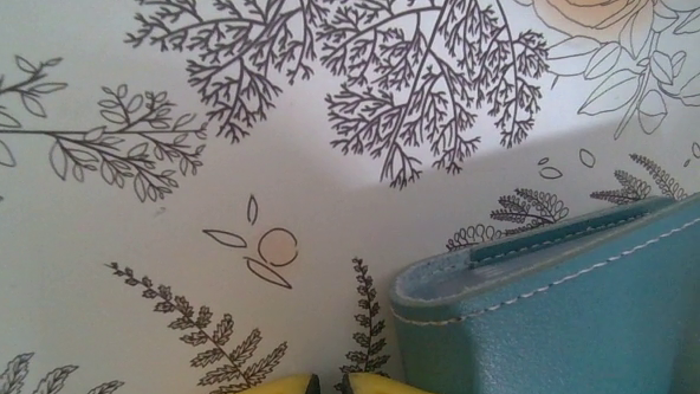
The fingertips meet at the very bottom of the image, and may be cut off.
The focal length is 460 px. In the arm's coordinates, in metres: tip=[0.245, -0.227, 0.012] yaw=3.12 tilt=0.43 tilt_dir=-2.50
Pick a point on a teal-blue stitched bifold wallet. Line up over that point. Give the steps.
Teal-blue stitched bifold wallet: at (562, 328)
Where the gripper would land: (333, 390)
Offset right in the image ~ 0.030 m
Offset up in the image ~ 0.020 m
Image right, in the arm's axes = (cos(yaw), sin(yaw)) = (cos(3.12), sin(3.12)) = (-1.000, 0.022)
Image up, in the arm's axes = (-sin(yaw), cos(yaw)) = (-0.022, -1.000)
Move = offset right * image right + offset up * image up = 0.030 * (-1.000, 0.022) + 0.020 * (-0.022, -1.000) = (-0.030, -0.019) m
Target = tip + move = (0.245, -0.227) + (-0.030, -0.019) = (0.215, -0.246) m
Length of the move = sqrt((-0.030)**2 + (-0.019)**2) = 0.036 m
Lined up already (within 0.02 m)? 0.036 >= 0.02, so no
